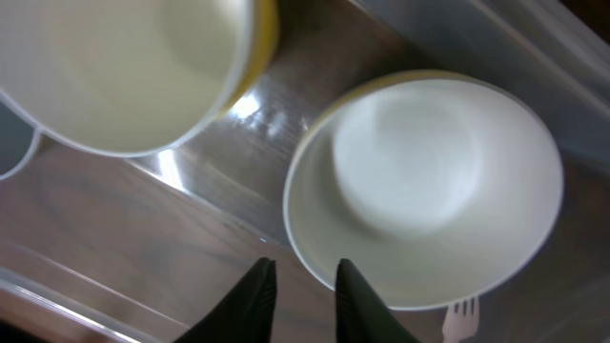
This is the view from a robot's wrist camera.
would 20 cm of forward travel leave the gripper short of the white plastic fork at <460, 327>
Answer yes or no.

no

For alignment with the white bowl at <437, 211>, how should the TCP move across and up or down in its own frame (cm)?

9.1 to the right, then 4.2 down

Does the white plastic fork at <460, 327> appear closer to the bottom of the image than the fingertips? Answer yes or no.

yes

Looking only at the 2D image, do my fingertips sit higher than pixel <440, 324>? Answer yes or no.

yes

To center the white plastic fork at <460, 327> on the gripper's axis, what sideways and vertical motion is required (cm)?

13.1 to the right, then 15.3 down

